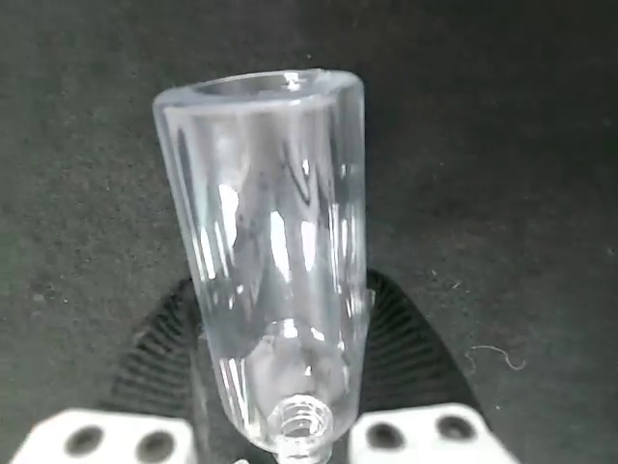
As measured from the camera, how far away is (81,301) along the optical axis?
7.45 inches

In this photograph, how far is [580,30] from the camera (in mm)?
104

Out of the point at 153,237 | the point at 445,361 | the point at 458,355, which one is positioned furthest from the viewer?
the point at 153,237

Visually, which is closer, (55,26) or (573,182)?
(573,182)

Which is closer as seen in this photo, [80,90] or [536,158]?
[536,158]

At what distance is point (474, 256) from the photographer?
0.131 metres

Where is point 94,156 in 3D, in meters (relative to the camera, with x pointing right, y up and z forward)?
(-0.075, 0.025, 0.159)

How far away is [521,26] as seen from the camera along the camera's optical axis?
0.353ft

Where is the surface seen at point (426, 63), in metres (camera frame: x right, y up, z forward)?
(0.033, 0.043, 0.117)

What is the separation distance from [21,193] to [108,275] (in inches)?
1.88

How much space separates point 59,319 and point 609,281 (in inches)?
8.28

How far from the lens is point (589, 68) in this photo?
0.347 ft

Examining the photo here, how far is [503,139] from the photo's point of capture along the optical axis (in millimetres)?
118

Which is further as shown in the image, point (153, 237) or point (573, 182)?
point (153, 237)

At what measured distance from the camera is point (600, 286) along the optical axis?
12.2cm

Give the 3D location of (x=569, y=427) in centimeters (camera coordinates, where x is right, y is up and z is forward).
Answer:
(8.4, -6.3, 13.8)

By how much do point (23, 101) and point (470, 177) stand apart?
0.156m

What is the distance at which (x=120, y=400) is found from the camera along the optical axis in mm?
85

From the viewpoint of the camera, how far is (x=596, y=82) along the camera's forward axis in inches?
4.18

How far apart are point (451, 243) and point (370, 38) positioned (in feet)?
0.207

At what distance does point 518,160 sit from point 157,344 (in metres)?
0.103

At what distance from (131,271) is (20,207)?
0.055 m

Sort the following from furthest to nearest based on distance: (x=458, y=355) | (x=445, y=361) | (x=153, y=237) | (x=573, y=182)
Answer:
1. (x=153, y=237)
2. (x=458, y=355)
3. (x=573, y=182)
4. (x=445, y=361)
